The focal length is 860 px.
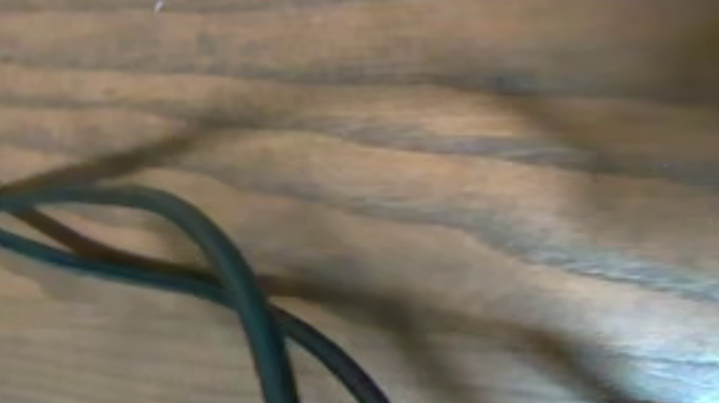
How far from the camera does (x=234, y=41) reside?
0.182 m

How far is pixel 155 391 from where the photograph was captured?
0.672 ft

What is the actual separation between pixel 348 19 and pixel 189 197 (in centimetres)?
5.5

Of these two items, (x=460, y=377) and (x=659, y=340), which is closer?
(x=659, y=340)

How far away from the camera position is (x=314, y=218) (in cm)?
17.5

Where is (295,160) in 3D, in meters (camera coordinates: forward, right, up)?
(0.176, -0.012, 0.008)

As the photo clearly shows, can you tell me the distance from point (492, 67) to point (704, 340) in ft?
0.191

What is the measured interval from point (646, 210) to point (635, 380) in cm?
2.9

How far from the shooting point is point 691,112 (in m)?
0.133

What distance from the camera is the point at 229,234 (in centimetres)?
18.8

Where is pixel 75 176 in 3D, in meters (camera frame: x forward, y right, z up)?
(0.213, -0.068, 0.005)

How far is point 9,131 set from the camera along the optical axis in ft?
0.739

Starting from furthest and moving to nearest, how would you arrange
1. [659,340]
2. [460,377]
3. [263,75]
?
[263,75], [460,377], [659,340]

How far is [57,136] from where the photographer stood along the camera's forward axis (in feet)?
0.707

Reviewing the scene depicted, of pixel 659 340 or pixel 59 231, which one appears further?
pixel 59 231

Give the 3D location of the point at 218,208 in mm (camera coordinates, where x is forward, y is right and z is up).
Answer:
(189, -30, -2)

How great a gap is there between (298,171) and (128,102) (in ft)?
0.162

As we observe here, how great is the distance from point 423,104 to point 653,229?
4.8cm

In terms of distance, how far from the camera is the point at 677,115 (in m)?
0.134

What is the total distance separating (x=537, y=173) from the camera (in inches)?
5.82

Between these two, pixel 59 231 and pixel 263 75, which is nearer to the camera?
pixel 263 75

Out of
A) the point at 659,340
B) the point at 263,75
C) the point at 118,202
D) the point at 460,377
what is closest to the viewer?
the point at 659,340

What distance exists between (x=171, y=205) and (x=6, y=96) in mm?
62
